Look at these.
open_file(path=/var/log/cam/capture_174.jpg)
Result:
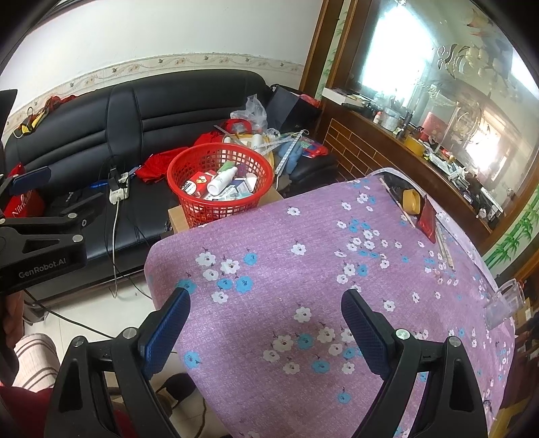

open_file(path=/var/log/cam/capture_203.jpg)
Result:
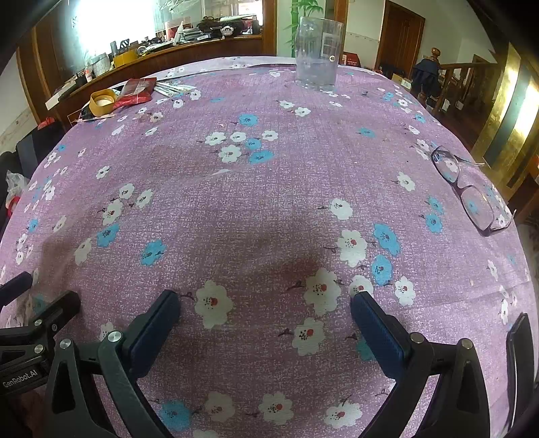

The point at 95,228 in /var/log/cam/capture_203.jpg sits 5.4 inches from the camera.
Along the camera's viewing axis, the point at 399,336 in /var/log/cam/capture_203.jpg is 2.4 inches out.
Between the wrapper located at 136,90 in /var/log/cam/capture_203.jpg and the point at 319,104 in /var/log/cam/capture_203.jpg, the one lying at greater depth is the wrapper located at 136,90 in /var/log/cam/capture_203.jpg.
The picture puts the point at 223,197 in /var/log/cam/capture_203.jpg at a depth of 6.1 inches.
